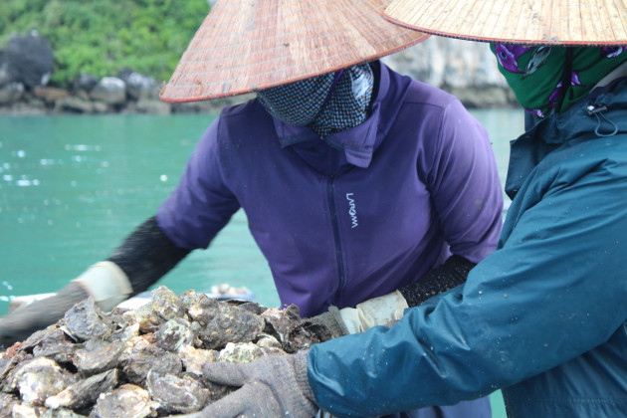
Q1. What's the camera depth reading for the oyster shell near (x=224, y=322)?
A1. 1.34 m.

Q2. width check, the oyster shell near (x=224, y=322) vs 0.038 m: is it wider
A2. Yes.

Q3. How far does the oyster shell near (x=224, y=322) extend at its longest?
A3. 0.10 m.

